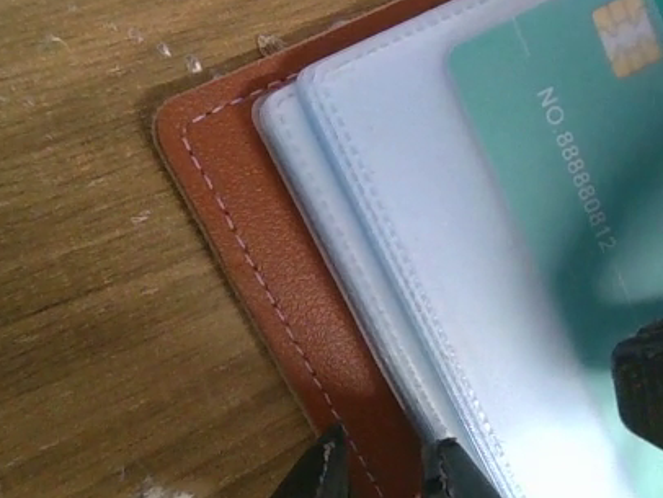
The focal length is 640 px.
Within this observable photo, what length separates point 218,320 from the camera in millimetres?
91

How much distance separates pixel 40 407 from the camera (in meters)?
0.083

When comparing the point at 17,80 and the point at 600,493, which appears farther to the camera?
the point at 600,493

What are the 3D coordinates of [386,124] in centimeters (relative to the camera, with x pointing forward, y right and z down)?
(8.8, 0.8, -1.7)

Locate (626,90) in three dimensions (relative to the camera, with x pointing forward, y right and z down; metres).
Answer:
(0.093, 0.044, -0.024)

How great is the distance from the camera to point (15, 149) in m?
0.082

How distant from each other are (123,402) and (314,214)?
36mm

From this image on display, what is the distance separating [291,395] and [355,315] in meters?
0.015

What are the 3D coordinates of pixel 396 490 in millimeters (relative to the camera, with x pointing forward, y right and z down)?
(98, 10, 37)

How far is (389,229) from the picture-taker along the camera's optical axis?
0.295 ft

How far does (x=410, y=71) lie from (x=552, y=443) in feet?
0.202

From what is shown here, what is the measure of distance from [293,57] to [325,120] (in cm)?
1.3

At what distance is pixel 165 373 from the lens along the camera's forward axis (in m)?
0.089

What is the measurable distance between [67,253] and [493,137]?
6.0 cm

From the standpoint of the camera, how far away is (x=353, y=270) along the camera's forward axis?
9.0 centimetres

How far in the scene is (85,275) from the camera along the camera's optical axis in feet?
0.279

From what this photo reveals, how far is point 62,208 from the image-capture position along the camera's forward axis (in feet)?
0.275

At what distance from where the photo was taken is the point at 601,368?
9.9 centimetres

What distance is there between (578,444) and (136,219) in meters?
0.076
